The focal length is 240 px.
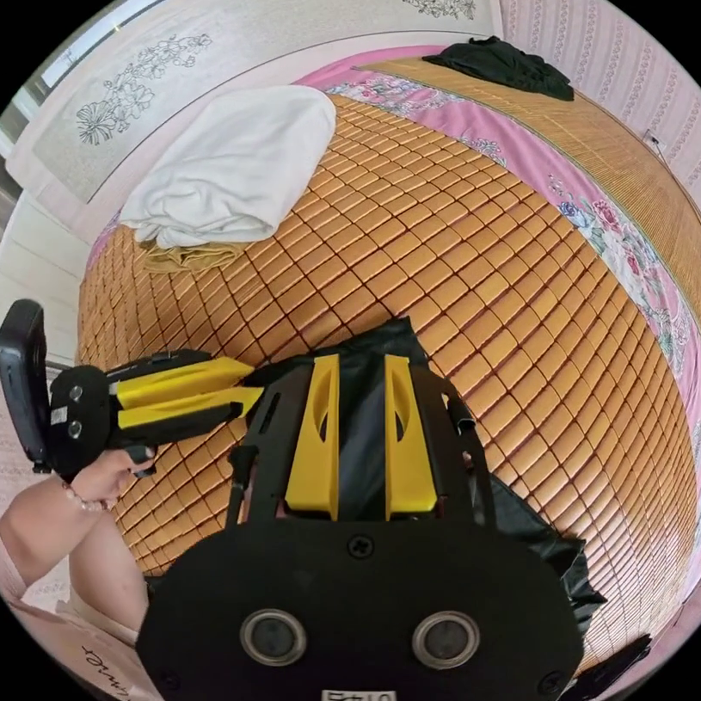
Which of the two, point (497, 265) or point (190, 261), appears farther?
point (190, 261)

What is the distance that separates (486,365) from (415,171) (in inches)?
9.75

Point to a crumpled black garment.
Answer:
[504, 65]

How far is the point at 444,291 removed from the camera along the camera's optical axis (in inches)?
7.94

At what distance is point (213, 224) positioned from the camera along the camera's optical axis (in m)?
0.200

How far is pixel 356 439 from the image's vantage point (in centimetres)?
18.5

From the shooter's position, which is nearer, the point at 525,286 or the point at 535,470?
the point at 535,470

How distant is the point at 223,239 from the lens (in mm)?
231

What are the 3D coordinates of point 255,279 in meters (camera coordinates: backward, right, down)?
(-0.240, -0.102, -0.075)

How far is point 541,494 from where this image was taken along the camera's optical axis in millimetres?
146

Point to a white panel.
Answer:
(249, 14)

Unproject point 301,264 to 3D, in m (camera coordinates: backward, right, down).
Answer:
(-0.233, -0.050, -0.087)

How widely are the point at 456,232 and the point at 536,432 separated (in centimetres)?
20.4

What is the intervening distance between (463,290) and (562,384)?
12.8 cm

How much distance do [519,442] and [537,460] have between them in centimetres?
2.7

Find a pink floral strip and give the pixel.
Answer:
[602,220]

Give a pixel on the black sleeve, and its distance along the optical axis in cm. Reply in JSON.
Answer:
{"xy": [361, 443], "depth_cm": 18.4}

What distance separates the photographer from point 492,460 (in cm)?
16.3

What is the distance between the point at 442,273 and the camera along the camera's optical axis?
0.206 m

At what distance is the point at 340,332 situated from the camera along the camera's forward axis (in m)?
0.208

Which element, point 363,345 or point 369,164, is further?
point 369,164

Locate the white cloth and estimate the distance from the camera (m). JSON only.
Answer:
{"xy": [232, 160], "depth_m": 0.190}
